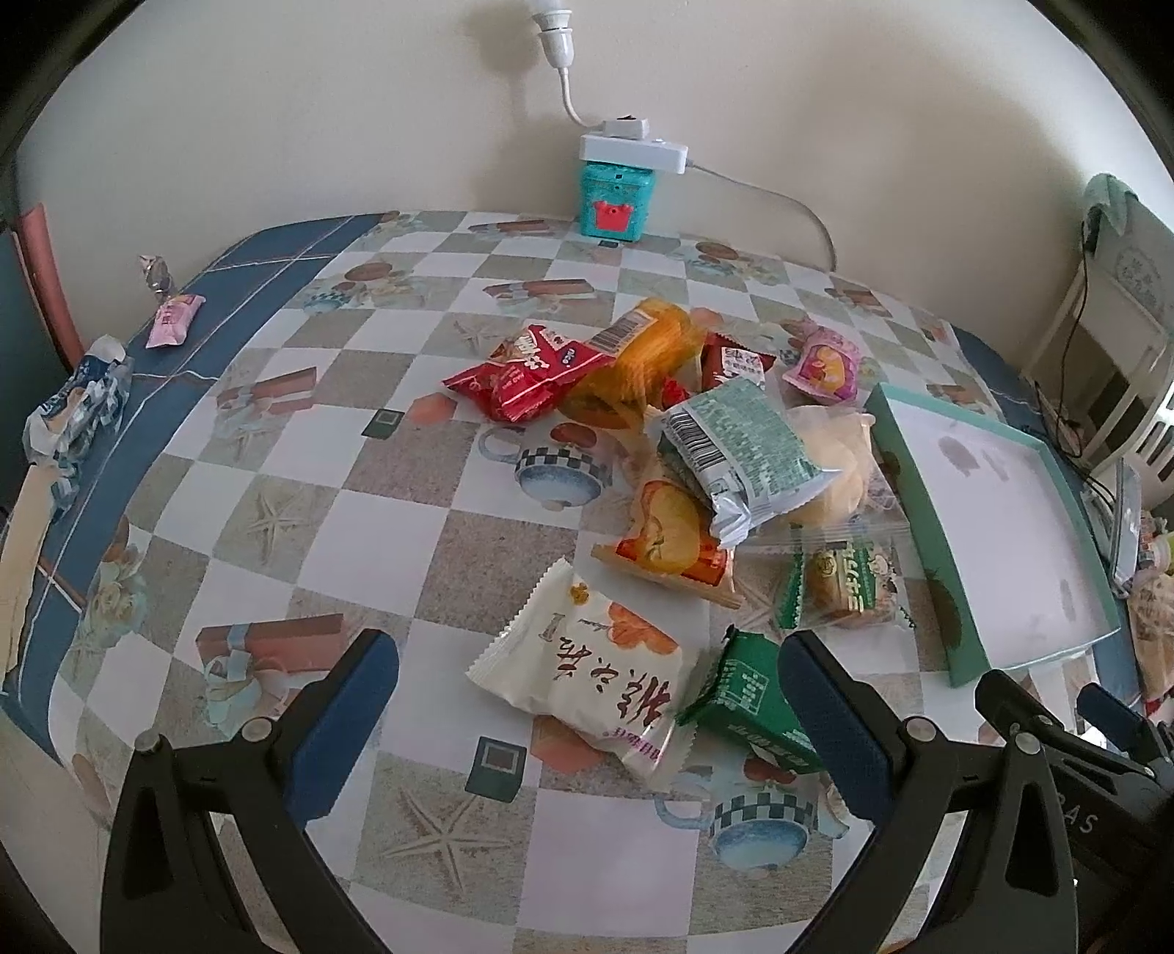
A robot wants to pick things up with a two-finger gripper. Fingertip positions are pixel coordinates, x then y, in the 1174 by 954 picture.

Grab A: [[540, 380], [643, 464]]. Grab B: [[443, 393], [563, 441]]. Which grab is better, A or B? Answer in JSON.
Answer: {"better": "B", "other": "finger_hits_object"}

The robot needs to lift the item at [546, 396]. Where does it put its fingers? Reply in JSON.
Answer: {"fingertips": [[473, 360], [575, 422]]}

